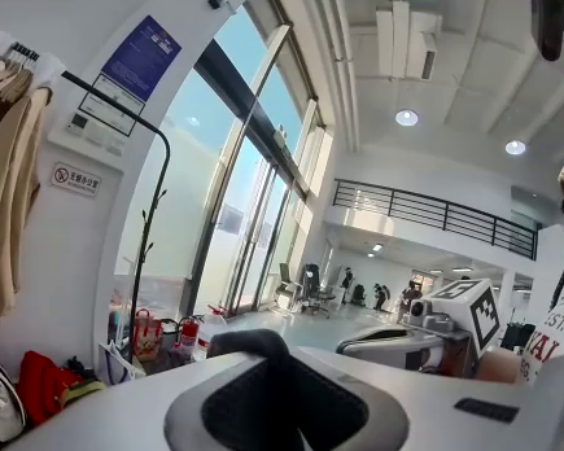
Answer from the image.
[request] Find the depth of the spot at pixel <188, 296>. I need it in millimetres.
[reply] 1806
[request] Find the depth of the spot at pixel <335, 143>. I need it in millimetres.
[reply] 4885
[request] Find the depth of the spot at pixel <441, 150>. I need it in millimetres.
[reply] 4669
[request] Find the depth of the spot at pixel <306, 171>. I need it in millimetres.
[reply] 4452
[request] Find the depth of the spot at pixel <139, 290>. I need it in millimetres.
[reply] 1397
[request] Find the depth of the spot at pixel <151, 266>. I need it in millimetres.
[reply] 1459
